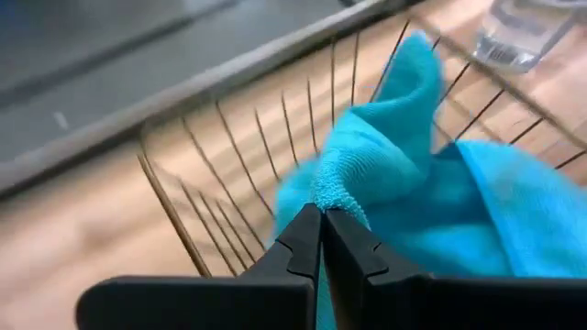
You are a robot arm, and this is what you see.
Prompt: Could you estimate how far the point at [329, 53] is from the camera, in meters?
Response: About 0.379 m

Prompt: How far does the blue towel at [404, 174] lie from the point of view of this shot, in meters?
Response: About 0.169 m

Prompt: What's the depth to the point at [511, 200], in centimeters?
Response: About 17.1 cm

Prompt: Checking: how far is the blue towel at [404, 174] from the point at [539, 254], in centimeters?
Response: About 8.0 cm

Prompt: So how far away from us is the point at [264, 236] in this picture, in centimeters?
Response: About 28.3 cm

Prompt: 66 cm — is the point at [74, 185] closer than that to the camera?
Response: Yes

